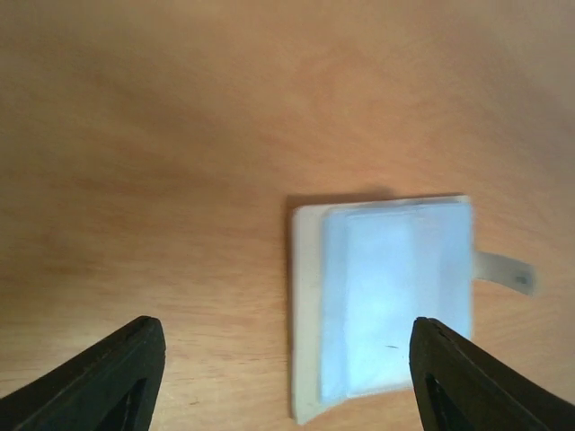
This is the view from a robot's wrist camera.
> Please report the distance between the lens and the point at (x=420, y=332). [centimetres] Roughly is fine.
9 centimeters
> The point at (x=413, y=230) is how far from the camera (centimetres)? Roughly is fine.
21 centimeters
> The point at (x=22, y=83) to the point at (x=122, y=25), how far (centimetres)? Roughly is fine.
4 centimeters
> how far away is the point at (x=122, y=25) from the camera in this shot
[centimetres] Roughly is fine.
12 centimeters
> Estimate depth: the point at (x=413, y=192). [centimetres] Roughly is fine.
21 centimeters
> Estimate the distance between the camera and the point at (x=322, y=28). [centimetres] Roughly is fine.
17 centimeters
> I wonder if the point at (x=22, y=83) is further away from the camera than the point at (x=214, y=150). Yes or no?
no
